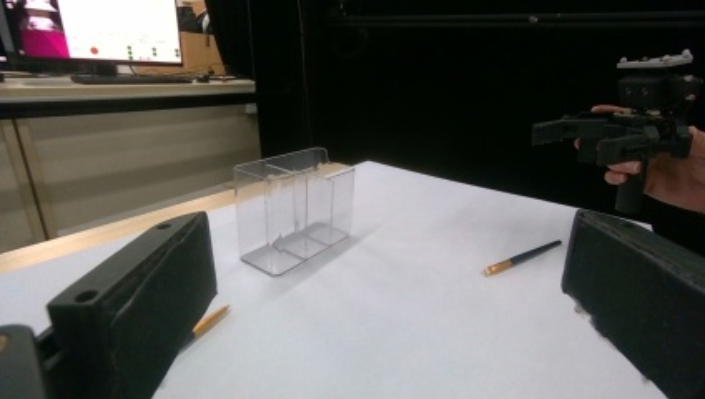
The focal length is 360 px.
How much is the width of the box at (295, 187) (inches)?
5.1 in
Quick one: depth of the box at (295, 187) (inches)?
13.3 in
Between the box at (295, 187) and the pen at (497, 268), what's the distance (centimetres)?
22.8 cm
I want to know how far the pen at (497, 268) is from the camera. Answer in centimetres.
38.1 cm
